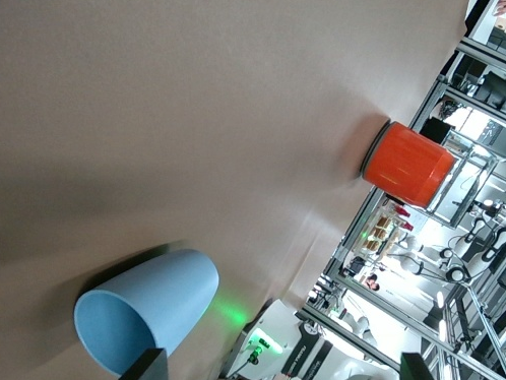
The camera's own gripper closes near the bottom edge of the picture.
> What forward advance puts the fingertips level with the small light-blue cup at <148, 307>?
about 11.8 cm
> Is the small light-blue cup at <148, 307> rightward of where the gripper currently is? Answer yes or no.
no
